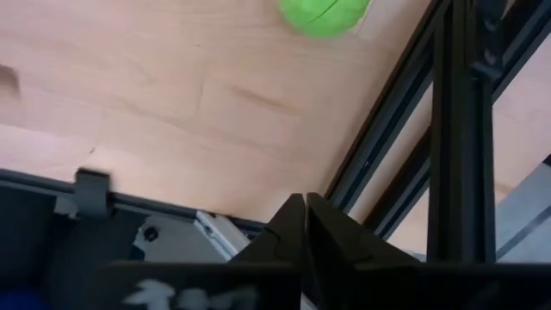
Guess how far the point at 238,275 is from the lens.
34 mm

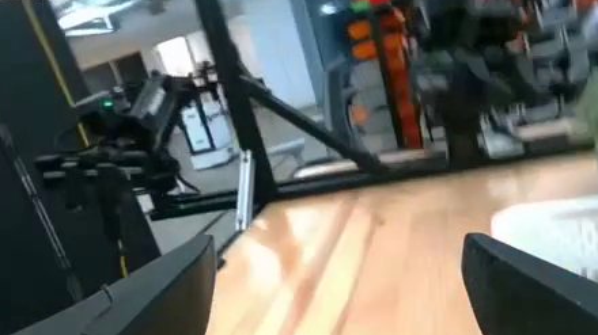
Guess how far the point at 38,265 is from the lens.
2132 mm

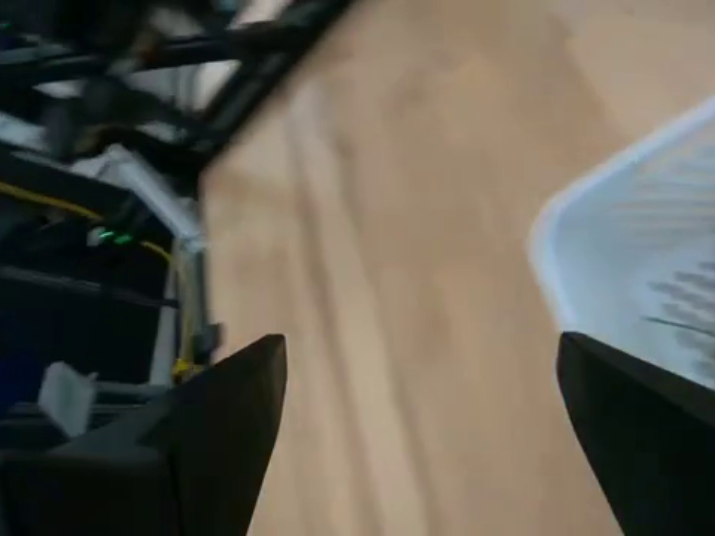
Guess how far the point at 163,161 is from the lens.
592 mm

